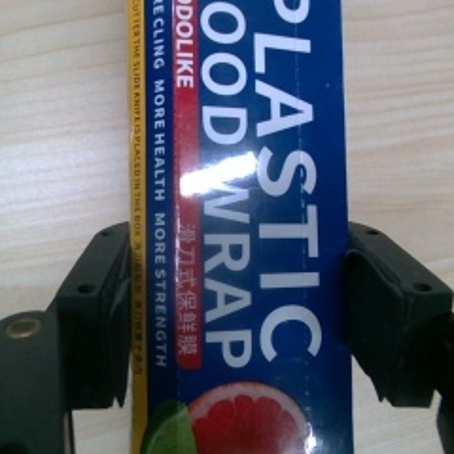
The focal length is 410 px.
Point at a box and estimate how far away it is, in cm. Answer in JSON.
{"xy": [239, 184], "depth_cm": 8.7}
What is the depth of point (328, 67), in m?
0.094
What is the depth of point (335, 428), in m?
0.085
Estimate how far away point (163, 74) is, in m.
0.088
